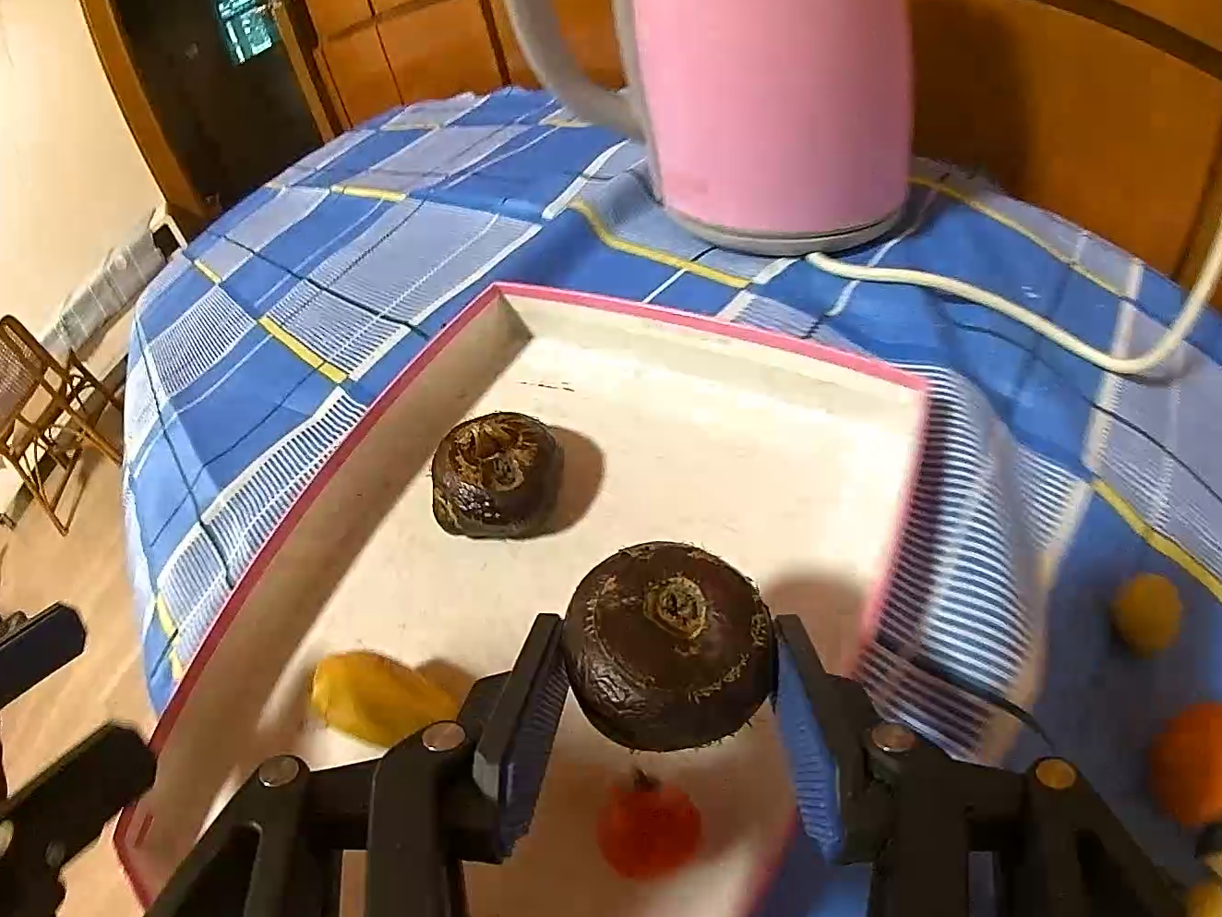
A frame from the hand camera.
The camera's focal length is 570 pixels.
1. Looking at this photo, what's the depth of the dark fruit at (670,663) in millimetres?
approximately 96 millimetres
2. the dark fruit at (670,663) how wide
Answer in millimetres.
approximately 39 millimetres
